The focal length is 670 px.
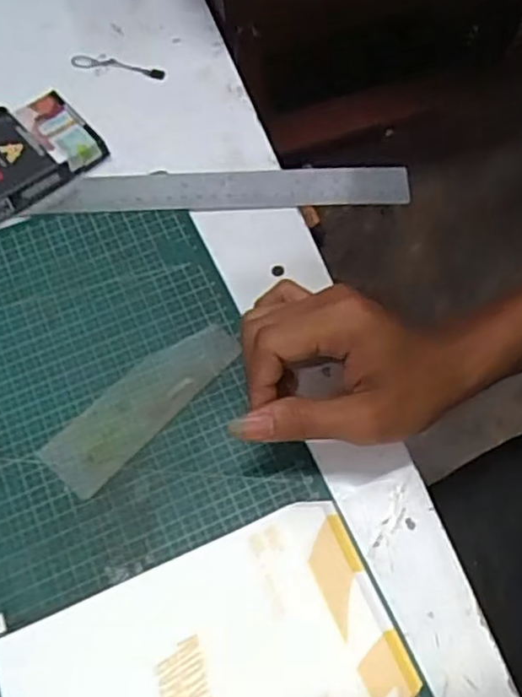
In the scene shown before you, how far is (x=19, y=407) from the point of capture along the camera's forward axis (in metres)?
0.394

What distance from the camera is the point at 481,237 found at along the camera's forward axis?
4.178ft

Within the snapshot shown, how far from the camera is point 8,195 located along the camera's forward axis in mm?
447

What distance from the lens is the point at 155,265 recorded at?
0.433m

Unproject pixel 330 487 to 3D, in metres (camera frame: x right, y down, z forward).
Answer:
(0.038, 0.077, 0.359)

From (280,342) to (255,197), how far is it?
161 mm

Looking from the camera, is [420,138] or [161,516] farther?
[420,138]

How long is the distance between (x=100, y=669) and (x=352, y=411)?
6.91 inches

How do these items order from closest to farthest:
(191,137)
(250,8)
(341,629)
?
1. (341,629)
2. (191,137)
3. (250,8)

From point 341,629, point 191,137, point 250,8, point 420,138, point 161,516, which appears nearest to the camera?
point 341,629

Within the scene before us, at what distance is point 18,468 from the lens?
376 mm

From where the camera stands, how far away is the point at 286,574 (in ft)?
1.096

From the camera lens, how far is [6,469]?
1.235ft

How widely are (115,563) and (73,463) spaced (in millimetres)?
62

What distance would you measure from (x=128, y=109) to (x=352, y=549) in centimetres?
35.1

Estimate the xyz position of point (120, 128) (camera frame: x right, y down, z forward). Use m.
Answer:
(-0.098, -0.154, 0.490)

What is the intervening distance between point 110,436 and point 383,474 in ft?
0.508

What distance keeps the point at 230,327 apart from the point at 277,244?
0.068m

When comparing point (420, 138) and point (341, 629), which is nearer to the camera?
point (341, 629)

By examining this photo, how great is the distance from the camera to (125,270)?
0.433m

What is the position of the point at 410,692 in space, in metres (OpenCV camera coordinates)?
(0.072, 0.165, 0.307)

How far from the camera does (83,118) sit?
1.611ft
